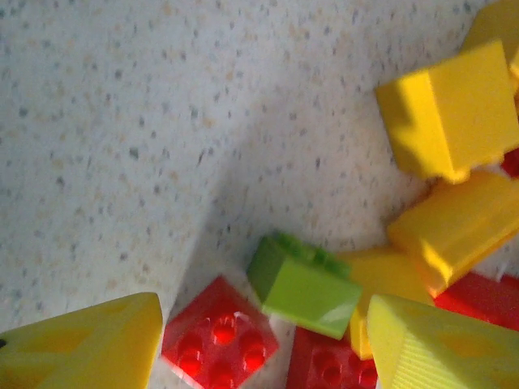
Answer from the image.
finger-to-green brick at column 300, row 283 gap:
17 mm
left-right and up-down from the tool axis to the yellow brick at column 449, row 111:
63 mm right, then 49 mm up
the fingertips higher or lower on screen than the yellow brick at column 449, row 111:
lower
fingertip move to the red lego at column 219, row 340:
15 mm left, then 22 mm down, then 7 mm forward
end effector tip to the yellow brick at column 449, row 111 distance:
91 mm
